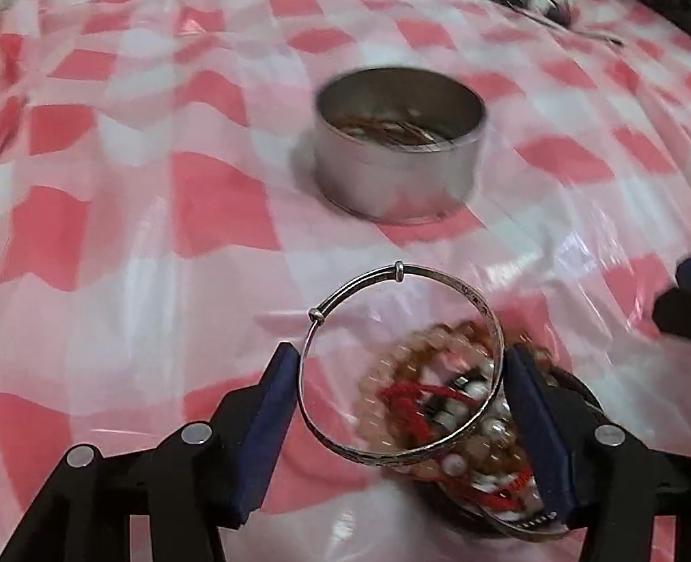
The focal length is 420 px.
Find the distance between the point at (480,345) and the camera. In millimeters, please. about 162 mm
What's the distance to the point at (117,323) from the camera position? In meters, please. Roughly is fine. about 0.14 m
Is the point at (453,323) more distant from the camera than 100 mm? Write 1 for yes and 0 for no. 1
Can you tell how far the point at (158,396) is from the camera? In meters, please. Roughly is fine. about 0.14 m
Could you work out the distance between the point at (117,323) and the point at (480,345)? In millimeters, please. about 142 mm
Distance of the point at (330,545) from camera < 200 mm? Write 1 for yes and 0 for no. 1
